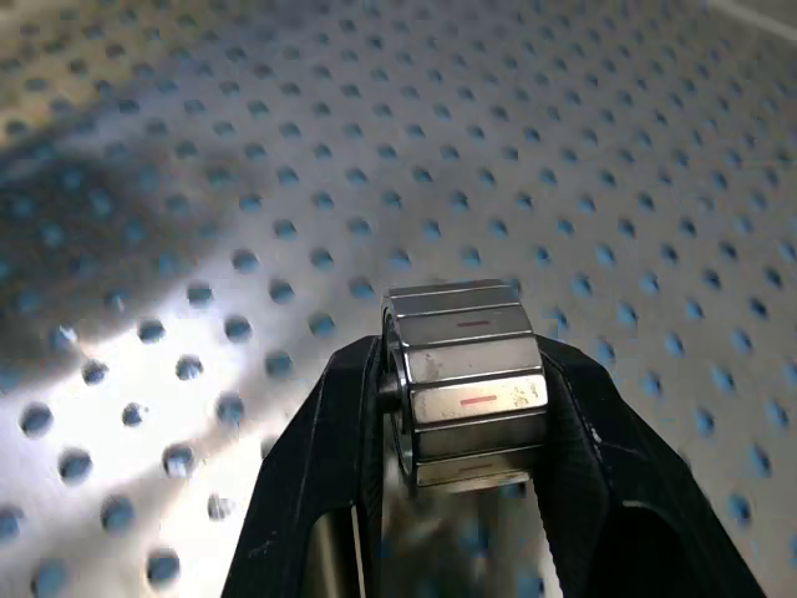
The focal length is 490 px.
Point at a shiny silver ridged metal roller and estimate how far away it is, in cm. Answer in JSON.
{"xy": [463, 395], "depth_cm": 7.6}
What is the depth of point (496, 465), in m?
0.080
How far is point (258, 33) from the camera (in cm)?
19.2
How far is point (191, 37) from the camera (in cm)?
18.7
